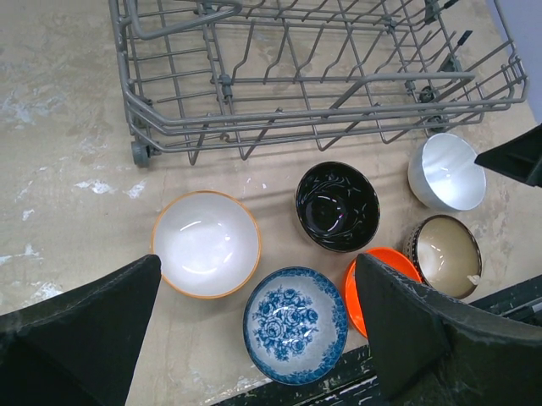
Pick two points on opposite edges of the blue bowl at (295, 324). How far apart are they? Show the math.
Actual span ≈ 11.8 cm
Edges: (295, 266), (295, 385)
Span in pixels = 385 - 266 = 119 px
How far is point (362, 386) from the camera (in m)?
0.410
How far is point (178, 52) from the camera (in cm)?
43.5
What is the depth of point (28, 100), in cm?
36.4
